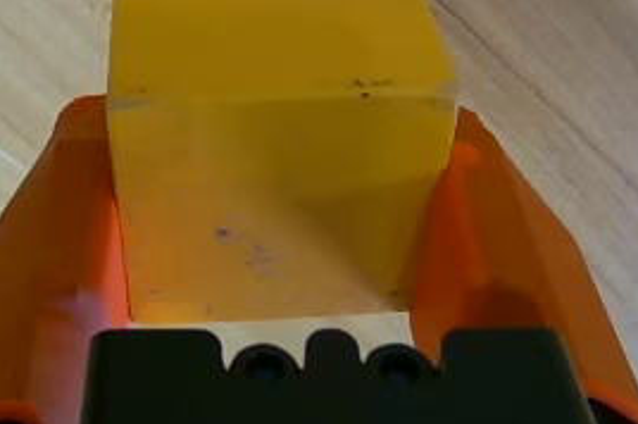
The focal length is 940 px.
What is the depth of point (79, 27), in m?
0.193
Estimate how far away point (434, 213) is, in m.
0.123
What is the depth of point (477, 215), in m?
0.111
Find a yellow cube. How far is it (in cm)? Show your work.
Location: (282, 72)
Edge pixels: (111, 131), (453, 116)
Span in pixels = √((453 − 111)² + (131 − 116)²) = 342 px
Real span ≈ 4.1 cm
Depth = focal length × real span / span in pixels = 940 × 4.1 / 342 = 11.3 cm
